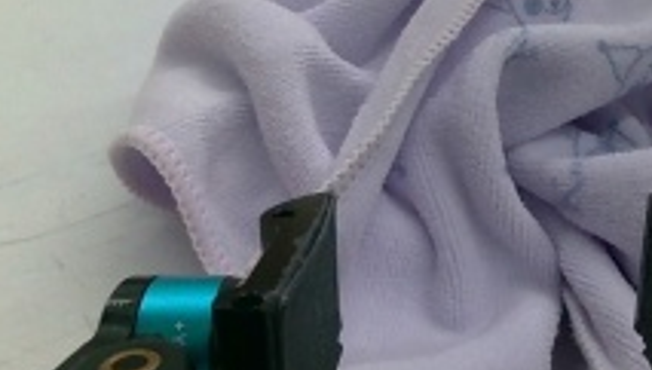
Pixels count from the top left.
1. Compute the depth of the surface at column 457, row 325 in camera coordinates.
12.3 cm
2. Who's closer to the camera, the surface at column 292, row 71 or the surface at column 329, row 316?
The surface at column 329, row 316
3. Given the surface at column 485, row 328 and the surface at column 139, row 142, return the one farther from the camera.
The surface at column 139, row 142
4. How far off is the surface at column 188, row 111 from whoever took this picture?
16.4 cm
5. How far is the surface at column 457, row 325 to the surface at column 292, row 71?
7.7 cm
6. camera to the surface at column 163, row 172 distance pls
14.9 cm
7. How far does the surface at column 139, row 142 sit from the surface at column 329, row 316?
8.5 cm
